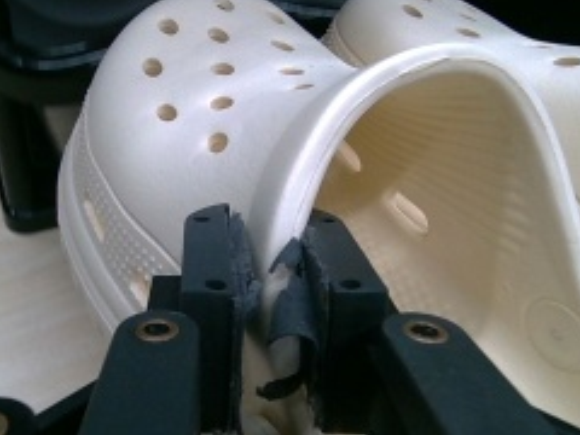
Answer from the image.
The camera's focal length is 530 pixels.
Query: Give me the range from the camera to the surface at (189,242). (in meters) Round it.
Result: Approx. 0.09 meters
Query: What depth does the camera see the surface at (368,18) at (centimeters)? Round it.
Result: Approx. 21 centimeters
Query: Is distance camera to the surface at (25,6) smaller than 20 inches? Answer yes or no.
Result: Yes
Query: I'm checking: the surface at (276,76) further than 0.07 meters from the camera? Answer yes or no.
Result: Yes
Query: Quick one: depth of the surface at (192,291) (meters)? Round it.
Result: Approx. 0.08 meters
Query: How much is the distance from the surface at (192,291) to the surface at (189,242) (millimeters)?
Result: Approx. 15 millimeters
